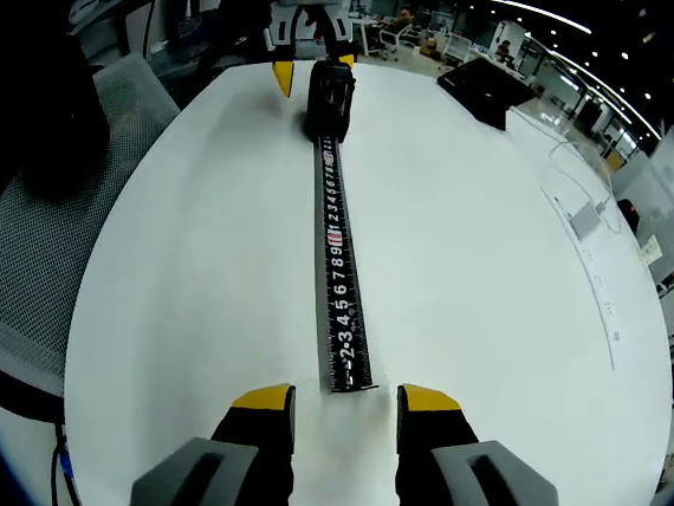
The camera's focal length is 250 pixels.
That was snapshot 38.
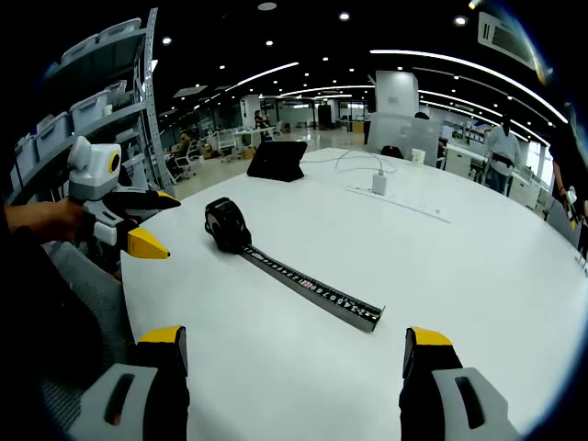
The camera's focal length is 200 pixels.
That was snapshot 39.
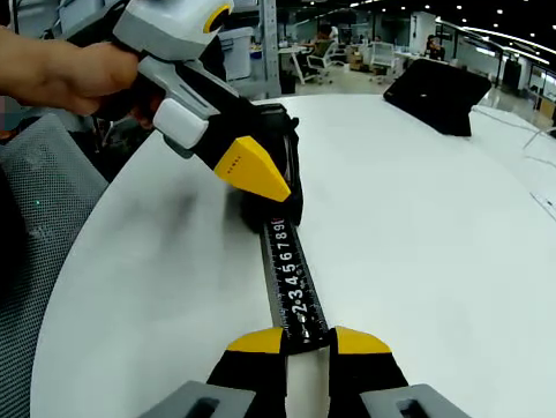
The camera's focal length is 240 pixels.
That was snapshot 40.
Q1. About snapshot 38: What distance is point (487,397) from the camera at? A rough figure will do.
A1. about 13 cm

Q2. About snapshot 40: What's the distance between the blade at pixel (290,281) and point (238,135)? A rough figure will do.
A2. about 9 cm

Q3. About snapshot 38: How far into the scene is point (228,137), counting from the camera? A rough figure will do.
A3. about 26 cm

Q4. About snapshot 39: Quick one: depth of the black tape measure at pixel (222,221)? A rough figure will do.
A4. about 30 cm

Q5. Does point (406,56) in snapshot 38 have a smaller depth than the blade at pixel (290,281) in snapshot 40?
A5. no

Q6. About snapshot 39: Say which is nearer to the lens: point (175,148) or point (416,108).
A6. point (416,108)

